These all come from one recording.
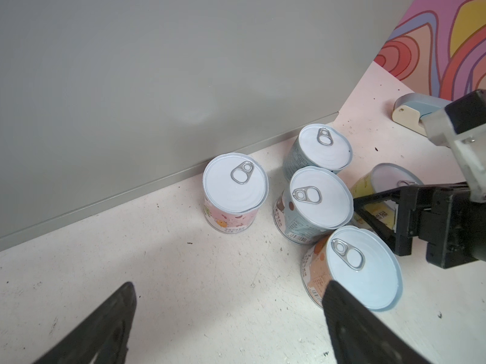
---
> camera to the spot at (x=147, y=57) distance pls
14.2 centimetres
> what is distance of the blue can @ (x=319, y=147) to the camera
28.0 centimetres
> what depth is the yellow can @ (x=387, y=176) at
27.1 centimetres
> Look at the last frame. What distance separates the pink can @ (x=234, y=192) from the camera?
22.4 centimetres
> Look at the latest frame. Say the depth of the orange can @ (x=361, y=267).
20.8 centimetres
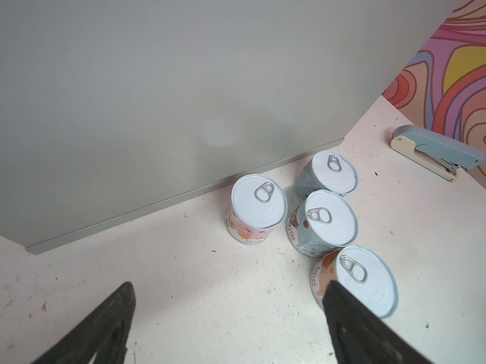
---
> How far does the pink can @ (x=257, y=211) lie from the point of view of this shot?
25.9 centimetres
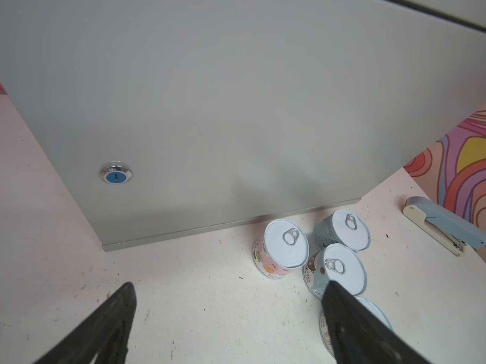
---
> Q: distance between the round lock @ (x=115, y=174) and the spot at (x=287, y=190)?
24.3 centimetres
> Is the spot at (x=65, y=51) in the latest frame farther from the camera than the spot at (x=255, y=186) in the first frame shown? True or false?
false
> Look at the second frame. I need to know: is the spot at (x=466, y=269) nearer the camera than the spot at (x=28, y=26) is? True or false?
false
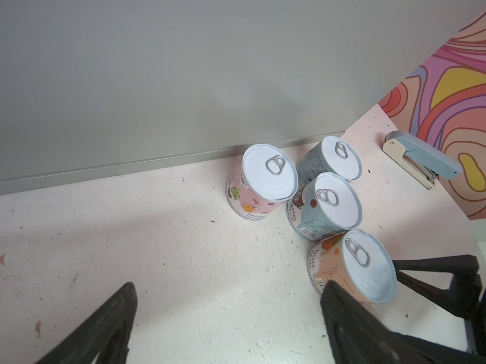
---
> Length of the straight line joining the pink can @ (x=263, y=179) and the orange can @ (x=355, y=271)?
13.6 centimetres
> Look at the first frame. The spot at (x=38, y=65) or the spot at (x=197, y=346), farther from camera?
the spot at (x=197, y=346)
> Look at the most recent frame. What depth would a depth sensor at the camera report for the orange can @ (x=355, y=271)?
23.4 centimetres
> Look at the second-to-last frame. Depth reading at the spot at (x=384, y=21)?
15.1 centimetres
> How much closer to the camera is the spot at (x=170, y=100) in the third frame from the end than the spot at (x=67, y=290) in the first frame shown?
3.8 centimetres
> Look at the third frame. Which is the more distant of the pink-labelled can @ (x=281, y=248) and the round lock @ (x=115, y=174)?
the pink-labelled can
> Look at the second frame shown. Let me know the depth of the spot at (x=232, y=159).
28.4 centimetres
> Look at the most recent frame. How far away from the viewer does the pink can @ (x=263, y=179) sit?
23.9 centimetres
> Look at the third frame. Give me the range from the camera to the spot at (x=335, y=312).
8.3 centimetres
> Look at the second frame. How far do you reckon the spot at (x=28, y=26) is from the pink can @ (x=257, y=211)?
23.3 centimetres
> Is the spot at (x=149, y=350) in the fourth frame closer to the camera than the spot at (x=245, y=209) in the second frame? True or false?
true
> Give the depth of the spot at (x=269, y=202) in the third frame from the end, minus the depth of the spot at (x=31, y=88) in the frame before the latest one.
16.2 centimetres
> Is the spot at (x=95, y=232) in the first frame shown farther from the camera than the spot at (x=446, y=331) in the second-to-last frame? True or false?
false
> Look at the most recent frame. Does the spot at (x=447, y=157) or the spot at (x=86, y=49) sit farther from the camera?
the spot at (x=447, y=157)
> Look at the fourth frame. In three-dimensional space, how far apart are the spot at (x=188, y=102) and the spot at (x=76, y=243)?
16.6 centimetres
